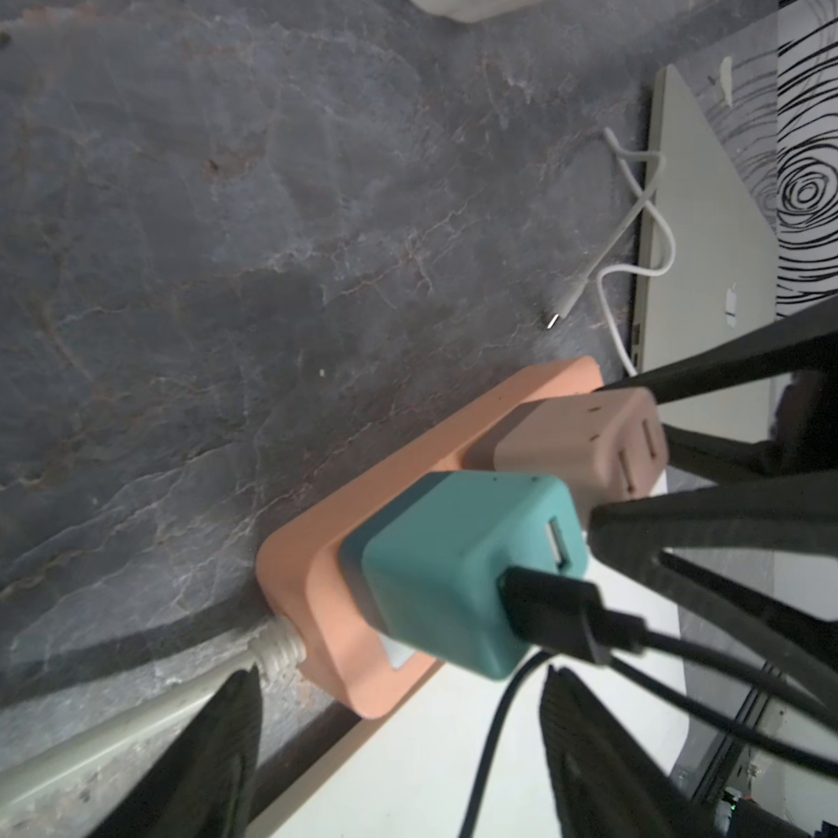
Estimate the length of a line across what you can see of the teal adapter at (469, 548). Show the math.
True span ≈ 4.5 cm
Opposite edges: (402, 642), (524, 474)
Span in the image = √((524 − 402)² + (642 − 474)²) = 208 px
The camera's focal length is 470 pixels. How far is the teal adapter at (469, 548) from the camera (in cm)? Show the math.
Depth = focal length × true span ÷ span in the image = 470 × 4.5 ÷ 208 = 10.2 cm
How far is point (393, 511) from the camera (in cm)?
11.5
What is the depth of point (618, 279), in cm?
28.4
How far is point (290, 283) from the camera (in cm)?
14.3
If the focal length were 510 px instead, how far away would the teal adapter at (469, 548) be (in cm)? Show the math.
Depth = focal length × true span ÷ span in the image = 510 × 4.5 ÷ 208 = 11.0 cm
